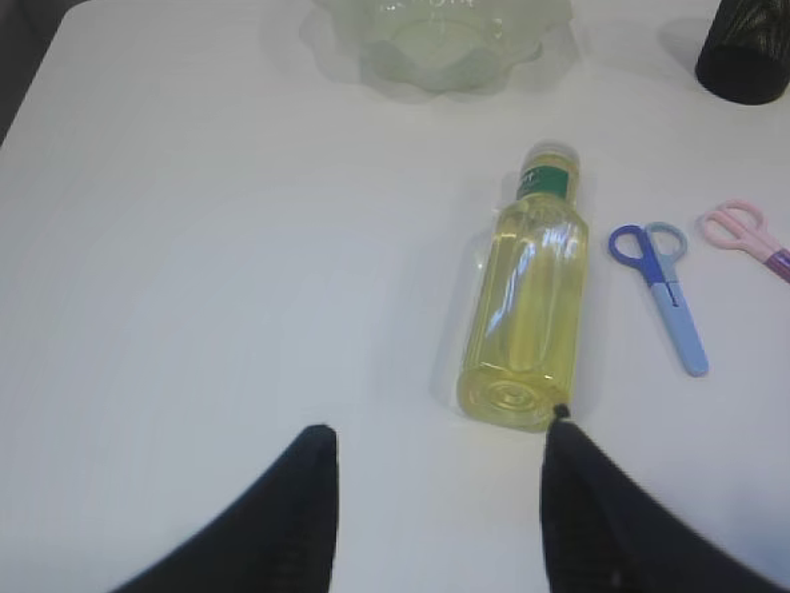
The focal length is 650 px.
**Question:** Robot, is the blue scissors under 74 cm from your finger tips?
**Answer:** yep

**Question:** In image terms, is the bottle left of the end effector?
**Answer:** nope

**Question:** How much reach is still needed along the approach axis to get level with the bottle in centimetres?
**Answer:** approx. 22.6 cm

